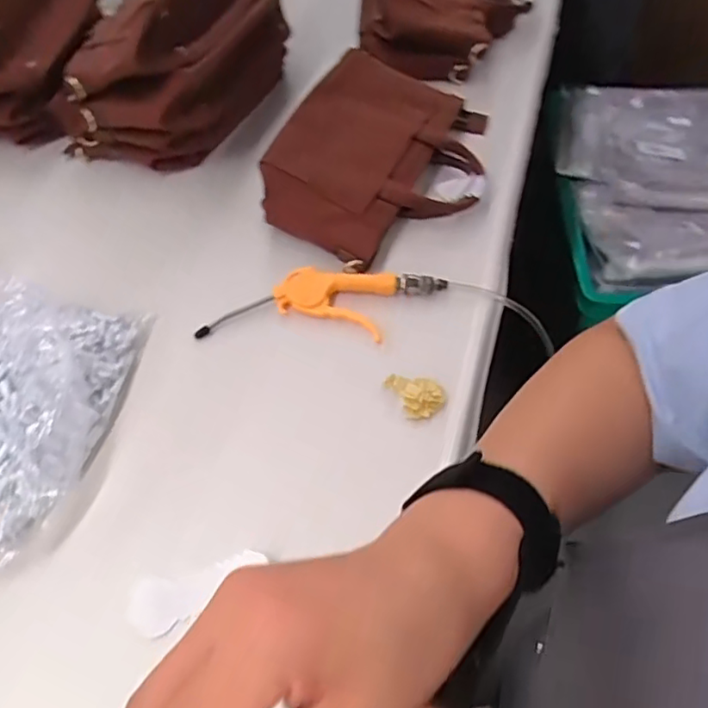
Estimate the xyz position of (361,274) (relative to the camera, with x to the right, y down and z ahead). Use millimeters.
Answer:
(8, -91, 690)

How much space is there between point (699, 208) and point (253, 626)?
3.936 ft

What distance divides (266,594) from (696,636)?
0.162 meters

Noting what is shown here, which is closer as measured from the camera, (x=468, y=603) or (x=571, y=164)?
(x=468, y=603)

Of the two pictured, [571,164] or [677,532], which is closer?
[677,532]

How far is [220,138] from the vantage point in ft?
2.726

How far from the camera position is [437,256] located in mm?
777

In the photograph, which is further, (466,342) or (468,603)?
(466,342)

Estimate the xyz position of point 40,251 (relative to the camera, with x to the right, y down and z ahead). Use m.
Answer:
(-0.444, -0.145, 0.853)

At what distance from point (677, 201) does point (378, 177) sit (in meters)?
0.693

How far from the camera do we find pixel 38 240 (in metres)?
0.854

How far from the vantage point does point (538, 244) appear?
4.693ft

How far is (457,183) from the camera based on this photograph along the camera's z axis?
30.25 inches

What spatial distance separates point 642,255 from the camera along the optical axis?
1.070 meters

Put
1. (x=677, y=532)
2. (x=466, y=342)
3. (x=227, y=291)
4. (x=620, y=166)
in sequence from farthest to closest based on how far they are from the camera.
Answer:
(x=620, y=166)
(x=227, y=291)
(x=466, y=342)
(x=677, y=532)

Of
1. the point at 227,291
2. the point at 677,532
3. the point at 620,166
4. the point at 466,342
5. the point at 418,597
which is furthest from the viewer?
the point at 620,166

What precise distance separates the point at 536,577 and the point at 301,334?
0.469 metres

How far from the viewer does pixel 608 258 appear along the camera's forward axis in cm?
107.1

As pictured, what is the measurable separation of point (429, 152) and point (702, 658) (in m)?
0.680

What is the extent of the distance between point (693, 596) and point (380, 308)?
488mm

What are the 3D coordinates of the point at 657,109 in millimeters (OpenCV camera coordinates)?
(640, -515, 1270)

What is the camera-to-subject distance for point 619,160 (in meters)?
1.165

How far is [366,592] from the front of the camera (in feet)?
0.651
